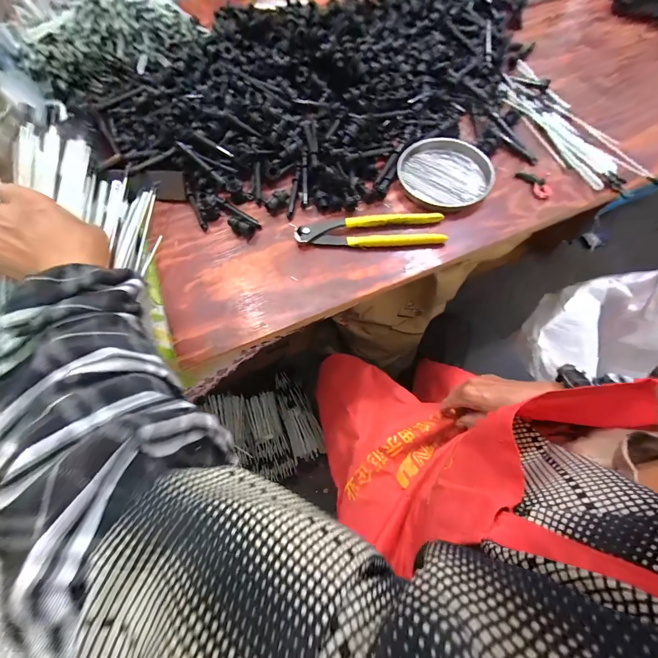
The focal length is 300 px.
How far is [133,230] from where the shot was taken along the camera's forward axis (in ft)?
1.420

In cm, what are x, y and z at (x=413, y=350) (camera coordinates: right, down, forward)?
(28.3, 7.2, 100.3)

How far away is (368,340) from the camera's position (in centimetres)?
100.5

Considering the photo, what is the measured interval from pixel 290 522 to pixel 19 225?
34.3 centimetres

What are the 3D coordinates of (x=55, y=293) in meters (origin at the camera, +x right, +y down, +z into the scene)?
(-0.203, -0.026, 0.222)

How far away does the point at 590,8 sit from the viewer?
0.583 m

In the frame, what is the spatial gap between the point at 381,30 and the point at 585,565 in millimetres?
688

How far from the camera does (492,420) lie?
0.223 metres

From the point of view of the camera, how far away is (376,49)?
48.0cm

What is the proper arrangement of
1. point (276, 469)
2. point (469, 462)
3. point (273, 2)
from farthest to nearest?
point (276, 469)
point (273, 2)
point (469, 462)

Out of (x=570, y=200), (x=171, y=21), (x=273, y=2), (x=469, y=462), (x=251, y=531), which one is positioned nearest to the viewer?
(x=251, y=531)

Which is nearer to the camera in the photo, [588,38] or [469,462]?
[469,462]

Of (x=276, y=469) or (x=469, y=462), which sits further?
(x=276, y=469)

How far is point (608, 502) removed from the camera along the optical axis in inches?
5.74

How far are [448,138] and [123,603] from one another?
1.967 ft

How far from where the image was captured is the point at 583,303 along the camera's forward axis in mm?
517

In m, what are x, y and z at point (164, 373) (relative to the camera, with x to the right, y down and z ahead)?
(-0.130, 0.035, 0.235)

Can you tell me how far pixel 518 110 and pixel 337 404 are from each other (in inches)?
22.86

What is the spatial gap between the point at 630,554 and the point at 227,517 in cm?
17.0

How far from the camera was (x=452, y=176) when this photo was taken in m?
0.457

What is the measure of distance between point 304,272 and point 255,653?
35.2 centimetres

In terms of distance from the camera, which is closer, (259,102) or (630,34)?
(259,102)

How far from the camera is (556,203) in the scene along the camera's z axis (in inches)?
16.65
